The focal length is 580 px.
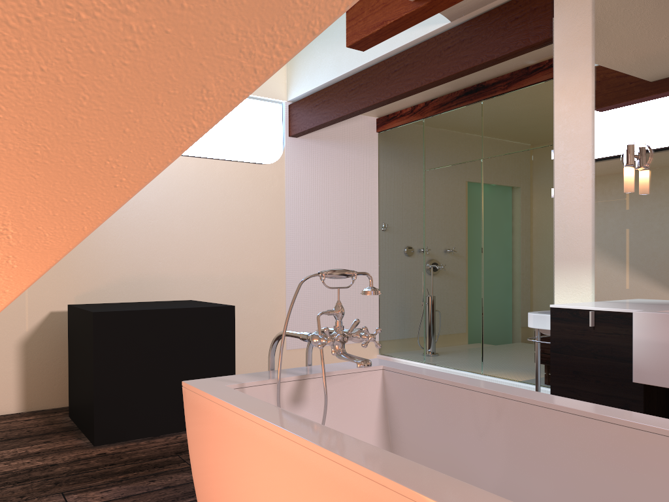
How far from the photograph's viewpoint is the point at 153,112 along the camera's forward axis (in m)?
0.56

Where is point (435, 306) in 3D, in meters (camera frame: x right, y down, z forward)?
(0.90, 0.29, 5.17)

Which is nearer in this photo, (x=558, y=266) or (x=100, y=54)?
(x=100, y=54)

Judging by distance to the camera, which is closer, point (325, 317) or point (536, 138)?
point (536, 138)

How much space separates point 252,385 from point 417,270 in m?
3.67

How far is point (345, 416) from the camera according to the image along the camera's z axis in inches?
79.8

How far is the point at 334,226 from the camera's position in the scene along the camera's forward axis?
5536 mm

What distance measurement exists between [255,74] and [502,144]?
170 inches

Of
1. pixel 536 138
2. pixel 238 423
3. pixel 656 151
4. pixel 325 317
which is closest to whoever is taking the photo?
pixel 238 423

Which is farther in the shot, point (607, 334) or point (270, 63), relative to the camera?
point (607, 334)

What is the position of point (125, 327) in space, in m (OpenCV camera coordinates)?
(-1.22, 0.31, 3.37)

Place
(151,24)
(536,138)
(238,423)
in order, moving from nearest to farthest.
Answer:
(151,24), (238,423), (536,138)

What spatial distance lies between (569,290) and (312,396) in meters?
1.59

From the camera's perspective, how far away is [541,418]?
1577 millimetres

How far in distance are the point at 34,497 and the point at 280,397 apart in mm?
1485

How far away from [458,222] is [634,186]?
2.39 m

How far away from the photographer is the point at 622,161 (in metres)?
2.64

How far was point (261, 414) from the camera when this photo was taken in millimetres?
1449

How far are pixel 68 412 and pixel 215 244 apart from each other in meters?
1.70

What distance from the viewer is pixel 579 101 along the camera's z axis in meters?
2.86

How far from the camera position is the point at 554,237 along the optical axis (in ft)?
9.72

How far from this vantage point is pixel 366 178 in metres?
5.75

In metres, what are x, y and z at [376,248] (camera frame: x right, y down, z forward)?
(0.42, -0.26, 5.82)
